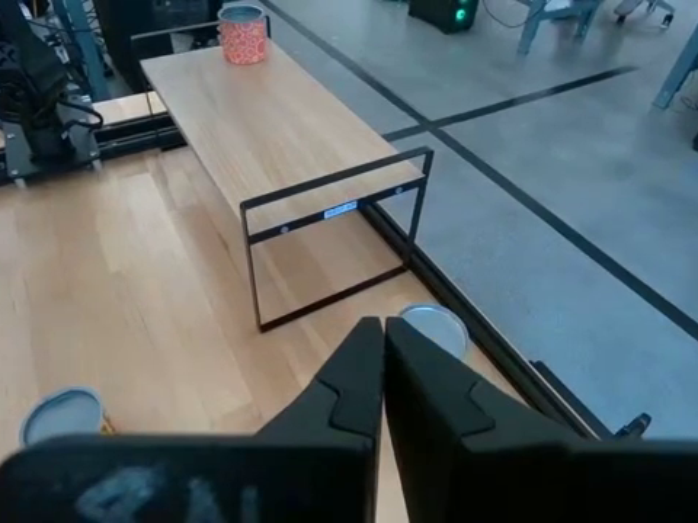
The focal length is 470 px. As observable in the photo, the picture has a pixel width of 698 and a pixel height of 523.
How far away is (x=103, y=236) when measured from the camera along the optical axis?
60.7 centimetres

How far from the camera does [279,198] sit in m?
0.41

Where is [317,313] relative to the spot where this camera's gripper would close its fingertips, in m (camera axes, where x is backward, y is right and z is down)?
(-0.433, -0.044, 0.042)

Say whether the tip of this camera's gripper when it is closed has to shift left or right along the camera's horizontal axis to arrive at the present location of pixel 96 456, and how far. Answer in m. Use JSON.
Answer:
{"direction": "left", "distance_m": 0.025}

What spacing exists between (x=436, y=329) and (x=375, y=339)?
34.2 centimetres

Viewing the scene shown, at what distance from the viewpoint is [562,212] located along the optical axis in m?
2.07

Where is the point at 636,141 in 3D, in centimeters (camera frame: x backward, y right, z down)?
(-253.1, 153.8, -64.3)

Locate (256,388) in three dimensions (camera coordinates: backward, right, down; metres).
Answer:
(-0.473, -0.094, 0.129)

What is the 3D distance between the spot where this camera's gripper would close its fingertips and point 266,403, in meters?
0.38

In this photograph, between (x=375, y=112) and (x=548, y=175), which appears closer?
(x=548, y=175)

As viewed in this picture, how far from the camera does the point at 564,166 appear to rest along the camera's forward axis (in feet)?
7.63

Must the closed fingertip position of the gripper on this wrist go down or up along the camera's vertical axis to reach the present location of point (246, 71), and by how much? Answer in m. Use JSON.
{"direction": "up", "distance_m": 0.279}

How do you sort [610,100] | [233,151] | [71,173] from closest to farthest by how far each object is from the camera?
[233,151], [71,173], [610,100]

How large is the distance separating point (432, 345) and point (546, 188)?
2.31 metres

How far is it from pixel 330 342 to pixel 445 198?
5.511 ft

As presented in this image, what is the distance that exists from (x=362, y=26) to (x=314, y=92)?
3.27 m

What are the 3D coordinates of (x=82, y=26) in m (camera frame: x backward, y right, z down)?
(-1.994, -1.179, -1.036)

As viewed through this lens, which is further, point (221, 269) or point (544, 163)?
point (544, 163)

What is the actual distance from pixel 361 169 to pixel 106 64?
270.0 centimetres

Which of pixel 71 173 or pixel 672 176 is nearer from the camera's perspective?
pixel 71 173

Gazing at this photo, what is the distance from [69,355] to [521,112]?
2.72 metres

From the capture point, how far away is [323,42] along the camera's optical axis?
3249 mm

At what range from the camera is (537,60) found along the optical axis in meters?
3.21

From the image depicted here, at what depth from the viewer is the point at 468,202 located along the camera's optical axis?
2076 millimetres

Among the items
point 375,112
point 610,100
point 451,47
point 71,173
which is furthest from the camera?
point 451,47

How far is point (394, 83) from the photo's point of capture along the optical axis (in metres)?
2.86

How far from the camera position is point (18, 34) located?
0.58 meters
